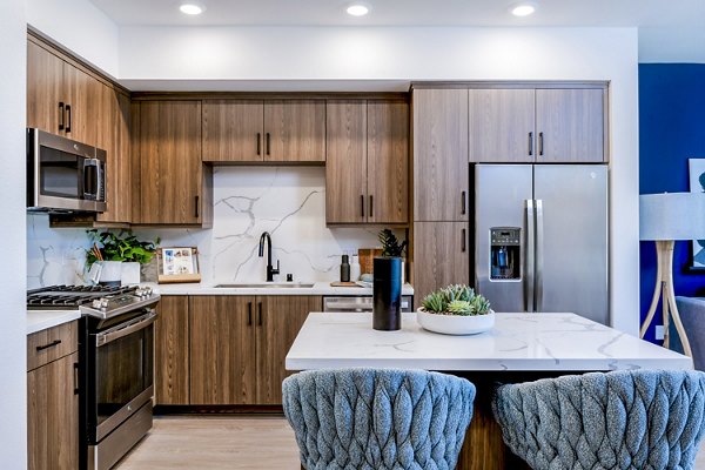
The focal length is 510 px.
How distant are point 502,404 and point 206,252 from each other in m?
3.06

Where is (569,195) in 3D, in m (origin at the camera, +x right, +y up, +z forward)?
(1.47, 0.27, 3.46)

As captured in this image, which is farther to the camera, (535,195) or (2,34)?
(535,195)

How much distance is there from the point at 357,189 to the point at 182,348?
5.45ft

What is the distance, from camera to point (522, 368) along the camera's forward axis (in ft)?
5.10

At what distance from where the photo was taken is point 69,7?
113 inches

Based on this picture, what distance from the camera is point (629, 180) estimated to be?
348 centimetres

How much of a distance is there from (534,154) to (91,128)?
288cm

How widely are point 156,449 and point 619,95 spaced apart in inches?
147

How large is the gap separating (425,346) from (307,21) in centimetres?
250

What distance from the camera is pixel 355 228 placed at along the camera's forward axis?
410 centimetres

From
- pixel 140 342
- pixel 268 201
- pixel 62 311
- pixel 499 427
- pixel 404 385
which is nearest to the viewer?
pixel 404 385

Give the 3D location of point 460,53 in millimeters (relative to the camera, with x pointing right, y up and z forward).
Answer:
(729, 1232, 3473)

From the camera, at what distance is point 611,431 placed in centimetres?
128

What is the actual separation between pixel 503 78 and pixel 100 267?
3007 mm

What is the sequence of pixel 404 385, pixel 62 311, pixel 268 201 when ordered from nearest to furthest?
pixel 404 385, pixel 62 311, pixel 268 201

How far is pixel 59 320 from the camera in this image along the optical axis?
2.28m

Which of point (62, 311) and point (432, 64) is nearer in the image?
point (62, 311)

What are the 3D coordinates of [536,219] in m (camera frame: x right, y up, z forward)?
(1.23, 0.11, 3.41)

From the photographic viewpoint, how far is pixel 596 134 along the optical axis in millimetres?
3506

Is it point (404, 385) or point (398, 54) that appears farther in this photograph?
point (398, 54)

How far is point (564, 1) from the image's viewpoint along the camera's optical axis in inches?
121

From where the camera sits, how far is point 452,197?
351 cm
